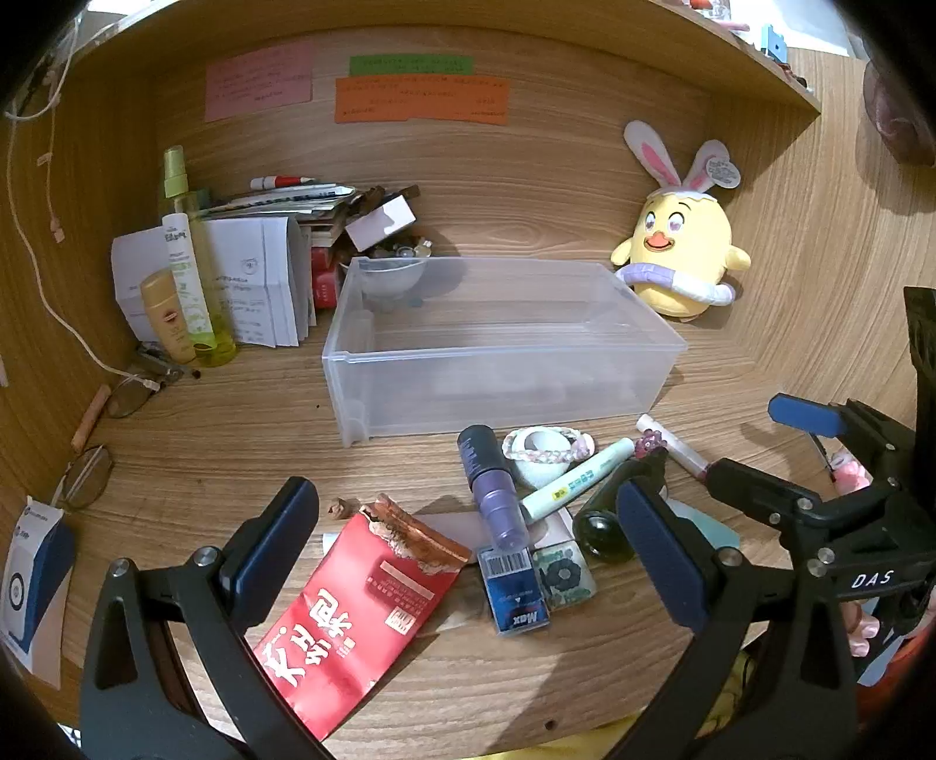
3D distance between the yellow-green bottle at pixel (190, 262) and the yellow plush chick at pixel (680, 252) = 20.4 in
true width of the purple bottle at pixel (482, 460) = 0.9 in
